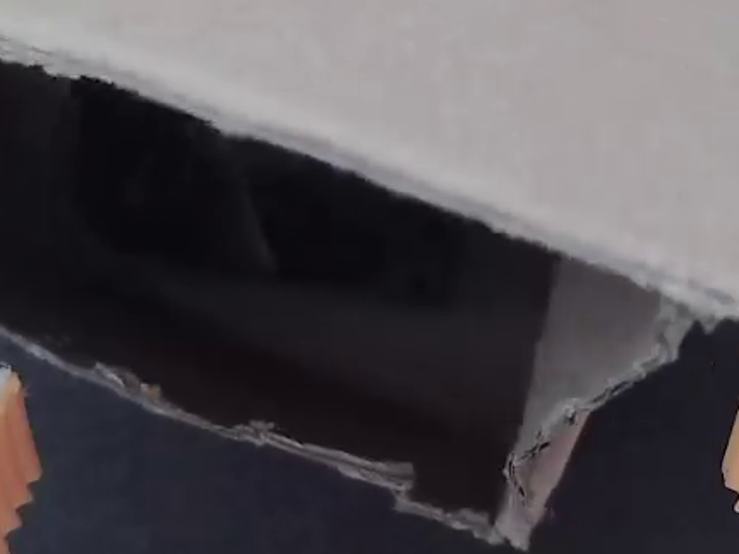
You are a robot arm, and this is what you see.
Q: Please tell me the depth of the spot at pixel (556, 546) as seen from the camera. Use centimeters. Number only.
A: 23.8
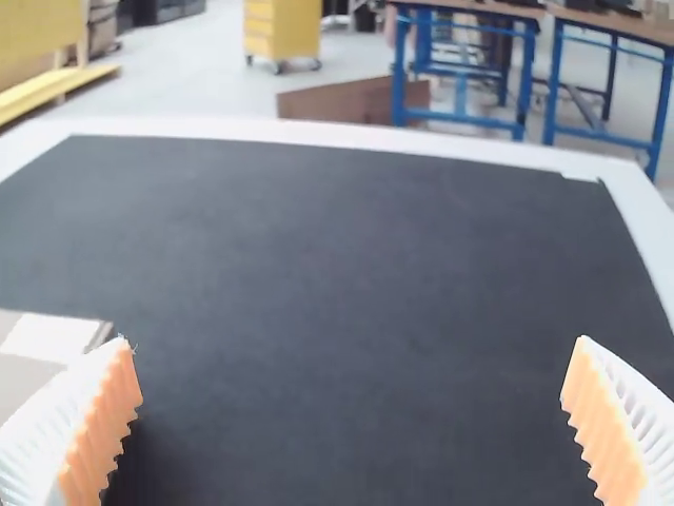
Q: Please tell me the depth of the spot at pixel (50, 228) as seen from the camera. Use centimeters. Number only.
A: 68.6
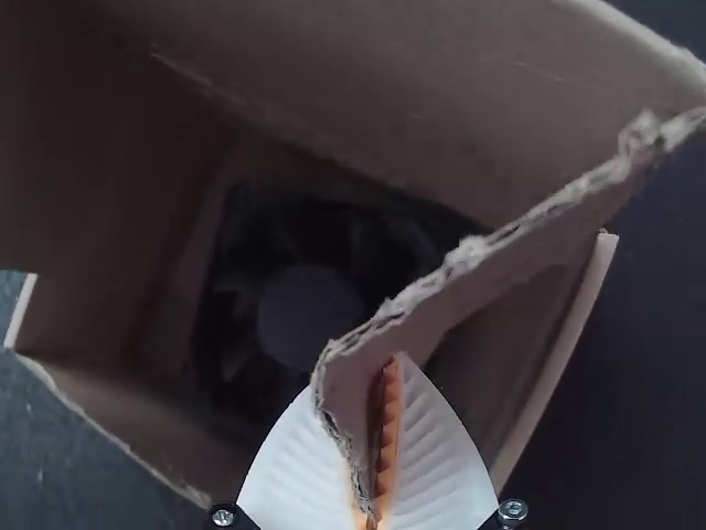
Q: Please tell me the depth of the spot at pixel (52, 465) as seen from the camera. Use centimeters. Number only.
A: 28.6
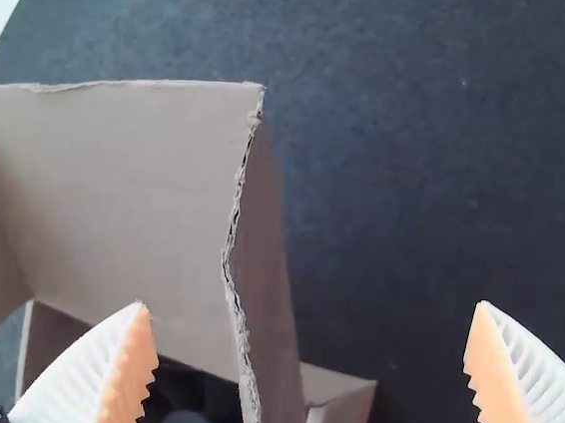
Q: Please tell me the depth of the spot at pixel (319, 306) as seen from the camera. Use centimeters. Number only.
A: 30.0
